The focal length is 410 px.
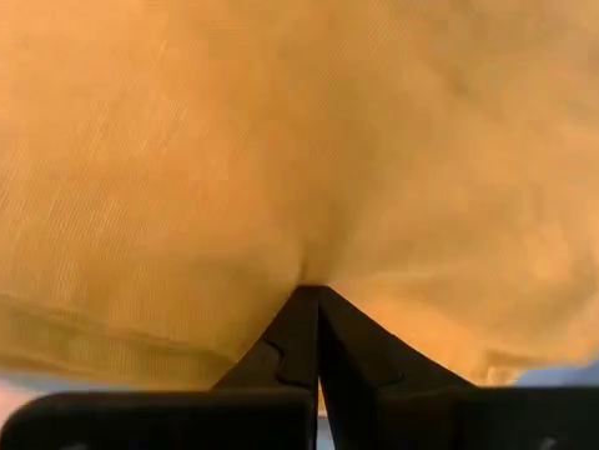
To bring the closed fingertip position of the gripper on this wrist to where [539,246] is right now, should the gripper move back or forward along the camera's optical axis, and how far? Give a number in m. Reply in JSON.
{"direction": "forward", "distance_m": 0.024}

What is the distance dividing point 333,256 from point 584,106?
0.082m

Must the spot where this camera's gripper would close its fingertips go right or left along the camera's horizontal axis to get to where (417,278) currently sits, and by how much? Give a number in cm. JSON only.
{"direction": "right", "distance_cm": 3.3}

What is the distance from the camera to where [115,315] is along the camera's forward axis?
0.098m

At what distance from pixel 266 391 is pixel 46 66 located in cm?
8.2

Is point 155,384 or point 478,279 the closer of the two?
point 155,384

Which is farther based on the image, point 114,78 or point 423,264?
point 423,264

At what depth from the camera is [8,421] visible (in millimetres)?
34

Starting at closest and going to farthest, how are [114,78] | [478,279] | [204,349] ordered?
[114,78], [204,349], [478,279]

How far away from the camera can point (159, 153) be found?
0.302 ft

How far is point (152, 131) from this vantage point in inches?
3.57

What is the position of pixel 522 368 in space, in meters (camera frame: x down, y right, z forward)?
(0.052, 0.081, 0.152)

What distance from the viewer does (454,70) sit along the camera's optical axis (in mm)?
105

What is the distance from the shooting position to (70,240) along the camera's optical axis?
0.295 ft

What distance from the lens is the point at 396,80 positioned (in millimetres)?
102

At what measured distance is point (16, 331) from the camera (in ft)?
0.297

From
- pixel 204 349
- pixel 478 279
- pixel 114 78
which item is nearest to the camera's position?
pixel 114 78

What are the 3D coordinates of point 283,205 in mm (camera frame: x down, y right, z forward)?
(-5, -4, 103)

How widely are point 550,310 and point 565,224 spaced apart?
0.104ft

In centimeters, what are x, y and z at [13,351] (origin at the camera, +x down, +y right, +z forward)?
(3.0, -6.9, 9.1)

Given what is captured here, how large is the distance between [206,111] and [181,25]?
18 millimetres

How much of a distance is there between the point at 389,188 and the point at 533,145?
0.045 m

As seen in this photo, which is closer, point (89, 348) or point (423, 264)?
point (89, 348)

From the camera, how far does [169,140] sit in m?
0.092

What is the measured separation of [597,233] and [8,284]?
0.171 meters

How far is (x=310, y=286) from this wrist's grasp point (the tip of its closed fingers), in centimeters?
0.6

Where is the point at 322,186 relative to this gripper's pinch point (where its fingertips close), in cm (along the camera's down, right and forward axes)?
(-3.0, 0.3, -0.4)
